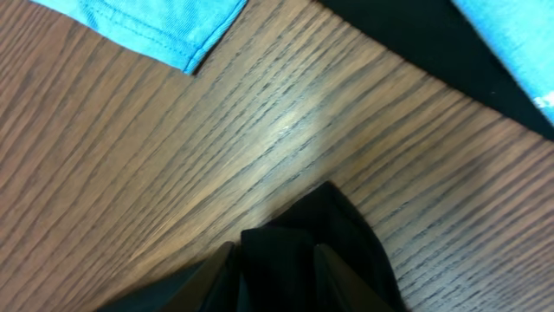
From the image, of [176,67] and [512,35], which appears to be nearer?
[512,35]

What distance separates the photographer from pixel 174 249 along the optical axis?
0.486 ft

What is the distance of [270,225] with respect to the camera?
0.136 m

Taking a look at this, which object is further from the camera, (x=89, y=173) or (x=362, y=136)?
(x=89, y=173)

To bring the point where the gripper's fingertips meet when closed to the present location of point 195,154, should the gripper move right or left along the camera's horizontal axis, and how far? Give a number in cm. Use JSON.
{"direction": "left", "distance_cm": 4.0}

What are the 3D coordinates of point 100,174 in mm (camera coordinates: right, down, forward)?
(-96, 11, 154)

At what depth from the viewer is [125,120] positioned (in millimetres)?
149

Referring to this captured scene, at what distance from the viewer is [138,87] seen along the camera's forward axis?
5.75 inches

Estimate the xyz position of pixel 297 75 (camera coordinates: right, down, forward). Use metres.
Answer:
(0.011, -0.036, 0.129)

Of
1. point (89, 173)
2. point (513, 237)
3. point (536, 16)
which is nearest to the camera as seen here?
point (536, 16)

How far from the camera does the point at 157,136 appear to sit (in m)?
0.146

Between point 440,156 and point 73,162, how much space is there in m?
0.189

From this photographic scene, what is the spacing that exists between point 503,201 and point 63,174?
0.221m

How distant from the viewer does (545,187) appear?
11.2cm

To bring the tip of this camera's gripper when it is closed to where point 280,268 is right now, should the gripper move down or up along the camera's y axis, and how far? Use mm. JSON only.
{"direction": "down", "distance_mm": 18}

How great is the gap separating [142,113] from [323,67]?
9.5 cm

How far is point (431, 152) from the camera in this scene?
0.394 feet

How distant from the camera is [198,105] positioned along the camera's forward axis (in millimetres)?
140

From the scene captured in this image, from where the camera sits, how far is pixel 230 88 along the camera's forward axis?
13.6 centimetres

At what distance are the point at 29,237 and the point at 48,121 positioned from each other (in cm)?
7.2

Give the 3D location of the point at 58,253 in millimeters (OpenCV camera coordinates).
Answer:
(-127, 58, 164)

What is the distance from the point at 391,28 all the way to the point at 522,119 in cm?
6.3

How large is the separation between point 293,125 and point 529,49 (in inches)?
3.54

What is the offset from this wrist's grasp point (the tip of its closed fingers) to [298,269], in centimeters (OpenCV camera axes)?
(1.1, 1.8, 3.5)

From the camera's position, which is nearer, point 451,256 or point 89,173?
point 451,256

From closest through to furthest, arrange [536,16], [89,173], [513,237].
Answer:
1. [536,16]
2. [513,237]
3. [89,173]

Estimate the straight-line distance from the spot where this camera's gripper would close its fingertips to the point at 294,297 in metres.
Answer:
0.047
